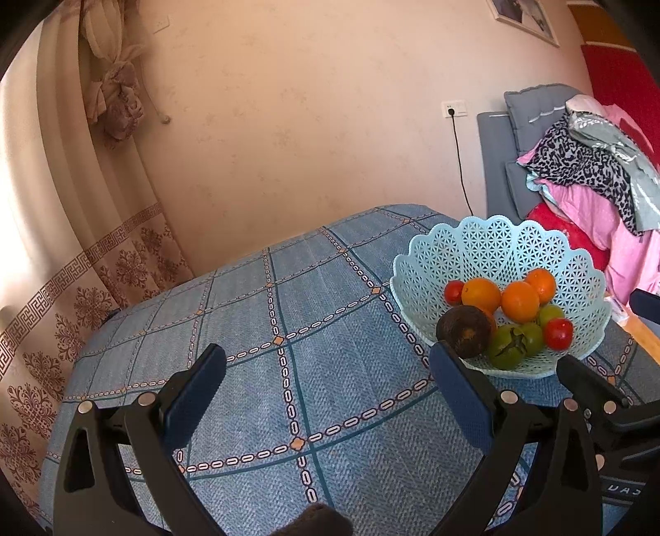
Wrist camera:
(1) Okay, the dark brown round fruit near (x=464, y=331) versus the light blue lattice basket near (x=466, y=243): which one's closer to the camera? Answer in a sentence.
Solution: Between the dark brown round fruit near (x=464, y=331) and the light blue lattice basket near (x=466, y=243), the lens is nearest to the dark brown round fruit.
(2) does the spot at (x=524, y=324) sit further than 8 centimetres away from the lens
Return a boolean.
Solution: true
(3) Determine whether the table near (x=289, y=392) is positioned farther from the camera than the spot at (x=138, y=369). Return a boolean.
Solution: false
